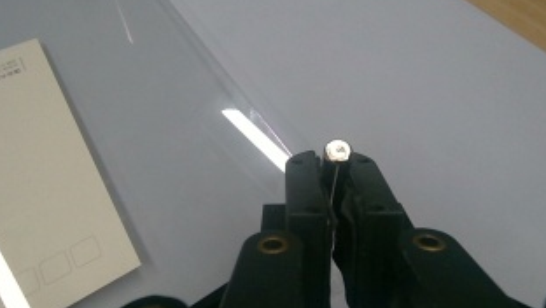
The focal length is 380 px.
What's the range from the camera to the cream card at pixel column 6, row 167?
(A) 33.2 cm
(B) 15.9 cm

B

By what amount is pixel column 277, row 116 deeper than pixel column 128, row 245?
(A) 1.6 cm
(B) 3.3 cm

B

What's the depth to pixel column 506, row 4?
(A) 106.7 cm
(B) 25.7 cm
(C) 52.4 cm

B

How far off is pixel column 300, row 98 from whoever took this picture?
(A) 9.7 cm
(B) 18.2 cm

B

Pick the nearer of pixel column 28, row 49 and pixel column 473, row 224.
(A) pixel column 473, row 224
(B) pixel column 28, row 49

A

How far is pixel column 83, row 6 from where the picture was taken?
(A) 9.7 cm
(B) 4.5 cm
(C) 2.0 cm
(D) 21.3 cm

D

